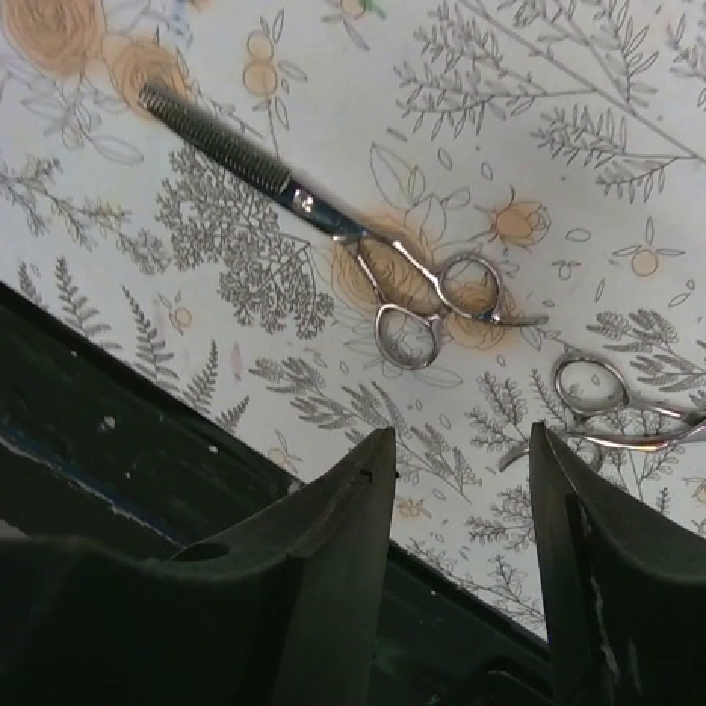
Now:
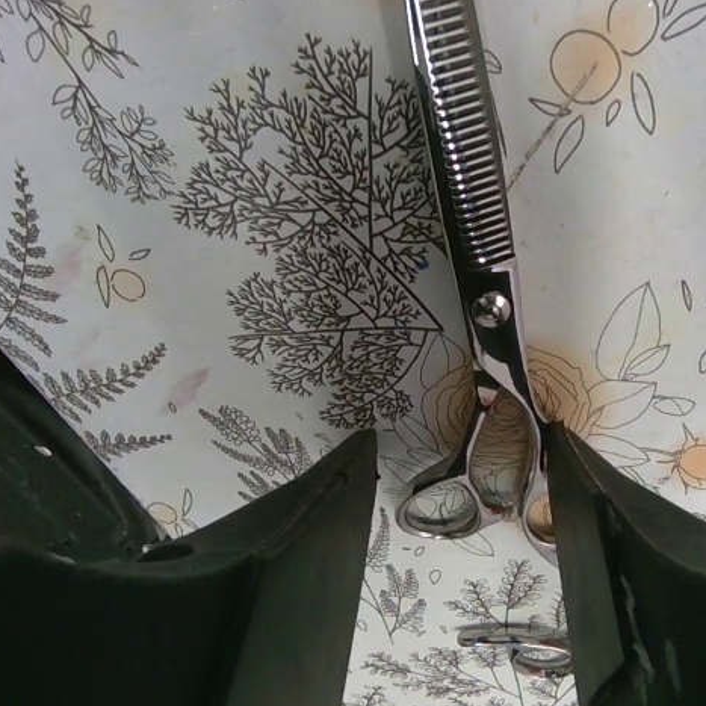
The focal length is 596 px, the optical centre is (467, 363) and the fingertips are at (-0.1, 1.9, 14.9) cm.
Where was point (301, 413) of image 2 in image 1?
[289, 340]
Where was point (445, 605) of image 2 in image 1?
[472, 445]
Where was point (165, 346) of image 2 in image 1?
[214, 341]
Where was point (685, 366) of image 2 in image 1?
[438, 171]
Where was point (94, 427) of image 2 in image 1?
[216, 412]
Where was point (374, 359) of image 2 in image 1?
[295, 283]
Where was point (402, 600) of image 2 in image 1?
[444, 456]
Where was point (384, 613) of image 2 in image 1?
[442, 474]
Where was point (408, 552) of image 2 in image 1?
[413, 409]
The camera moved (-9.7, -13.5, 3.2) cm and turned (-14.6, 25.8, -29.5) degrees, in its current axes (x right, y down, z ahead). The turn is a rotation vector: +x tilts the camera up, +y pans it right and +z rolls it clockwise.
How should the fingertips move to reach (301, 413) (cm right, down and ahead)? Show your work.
In image 1: (289, 340)
Lens distortion: small
Without the rotation = (289, 340) rotated by (14.6, -25.8, 29.5) degrees = (7, -48)
Parallax in y = -48 - 413 = -461 px
Pixels from centre = -48 - 363 = -411 px
Depth = (focal length * move down - pixels from centre * move ahead) / parallax = (596 * (-13.5) - (-411) * 3.2) / (-461) = (-8046 - (-1315.2)) / (-461) = -6730.8 / (-461) = 14.6 cm
Right of the camera = (x - centre x) * depth / focal length = (301 - 467) * 14.6 / 596 = -4.1 cm
Down from the camera = (y - centre y) * depth / focal length = (413 - 363) * 14.6 / 596 = 1.2 cm
Offset = (right, down, depth) - fingertips = (-4.1, 1.2, 14.6) - (-0.1, 1.9, 14.9) = (-4.0, -0.7, -0.3) cm
Between the fingers? maybe
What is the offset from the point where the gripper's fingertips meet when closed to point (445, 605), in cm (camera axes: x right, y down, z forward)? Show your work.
In image 1: (472, 445)
Lens distortion: small
Without the rotation = (472, 445) rotated by (14.6, -25.8, 29.5) degrees = (190, 213)
Parallax in y = 213 - 605 = -392 px
Pixels from centre = 213 - 363 = -150 px
Depth = (focal length * move down - pixels from centre * move ahead) / parallax = (596 * (-13.5) - (-150) * 3.2) / (-392) = (-8046 - (-480)) / (-392) = -7566 / (-392) = 19.3 cm
Right of the camera = (x - centre x) * depth / focal length = (445 - 467) * 19.3 / 596 = -0.7 cm
Down from the camera = (y - centre y) * depth / focal length = (605 - 363) * 19.3 / 596 = 7.8 cm
Offset = (right, down, depth) - fingertips = (-0.7, 7.8, 19.3) - (-0.1, 1.9, 14.9) = (-0.6, 5.9, 4.4) cm
Between the fingers? no
